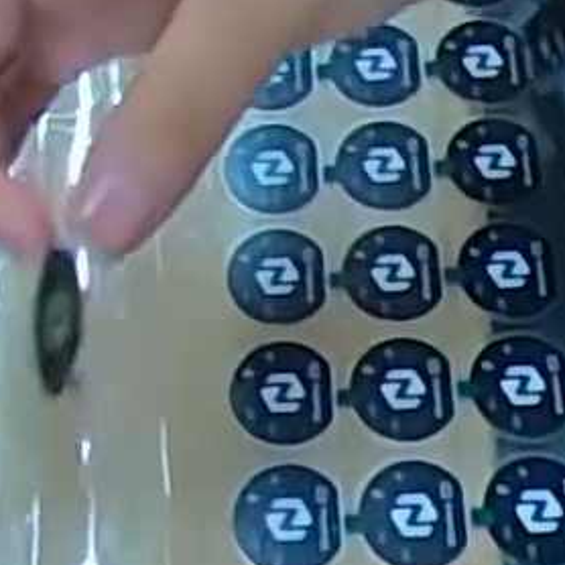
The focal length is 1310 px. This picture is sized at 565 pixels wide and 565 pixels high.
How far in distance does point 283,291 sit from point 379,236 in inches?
1.08

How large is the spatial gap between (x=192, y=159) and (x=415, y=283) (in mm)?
120

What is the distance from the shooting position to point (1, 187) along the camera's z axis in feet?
0.684

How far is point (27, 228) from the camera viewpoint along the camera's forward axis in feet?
0.683

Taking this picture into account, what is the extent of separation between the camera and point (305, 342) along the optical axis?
30.5 centimetres

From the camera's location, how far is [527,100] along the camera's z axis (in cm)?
33.1

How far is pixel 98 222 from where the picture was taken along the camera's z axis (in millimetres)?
203

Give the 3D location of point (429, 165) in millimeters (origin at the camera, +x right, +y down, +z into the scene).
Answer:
(36, -29, 323)

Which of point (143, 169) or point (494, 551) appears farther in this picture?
point (494, 551)

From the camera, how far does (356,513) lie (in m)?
0.289

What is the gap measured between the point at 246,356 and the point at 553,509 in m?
0.077

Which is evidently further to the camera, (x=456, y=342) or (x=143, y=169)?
(x=456, y=342)

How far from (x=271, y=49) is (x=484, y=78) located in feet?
0.473

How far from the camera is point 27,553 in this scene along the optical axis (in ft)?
0.928

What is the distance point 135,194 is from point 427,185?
0.444ft

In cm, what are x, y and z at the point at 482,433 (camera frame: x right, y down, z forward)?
(4.5, 3.4, 29.6)

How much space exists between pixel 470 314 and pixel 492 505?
4.6 cm

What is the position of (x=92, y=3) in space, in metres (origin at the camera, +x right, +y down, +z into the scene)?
(-0.033, -0.048, 0.226)

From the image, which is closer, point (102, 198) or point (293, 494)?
point (102, 198)

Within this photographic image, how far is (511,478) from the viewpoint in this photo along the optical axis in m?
0.292

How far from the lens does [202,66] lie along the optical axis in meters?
0.197
